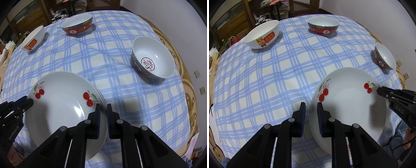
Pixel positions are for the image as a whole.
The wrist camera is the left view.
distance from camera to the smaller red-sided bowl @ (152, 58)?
approx. 6.9 inches
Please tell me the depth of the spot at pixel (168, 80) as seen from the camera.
approx. 6.5 inches
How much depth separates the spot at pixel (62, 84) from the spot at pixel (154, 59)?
approx. 1.0 inches
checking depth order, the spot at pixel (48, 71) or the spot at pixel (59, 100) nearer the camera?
the spot at pixel (59, 100)
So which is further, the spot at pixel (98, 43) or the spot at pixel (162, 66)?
the spot at pixel (98, 43)
